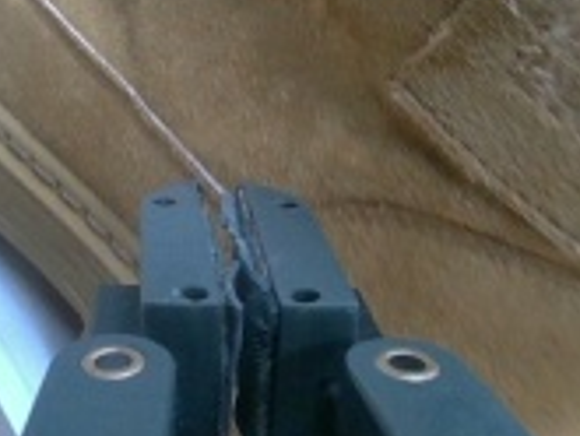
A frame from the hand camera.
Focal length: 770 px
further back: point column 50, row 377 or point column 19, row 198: point column 19, row 198
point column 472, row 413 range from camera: 7.1 cm
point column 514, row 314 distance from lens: 14.0 cm
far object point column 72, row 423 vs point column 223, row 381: point column 223, row 381
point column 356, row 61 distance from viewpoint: 14.9 cm
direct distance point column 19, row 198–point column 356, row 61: 8.7 cm
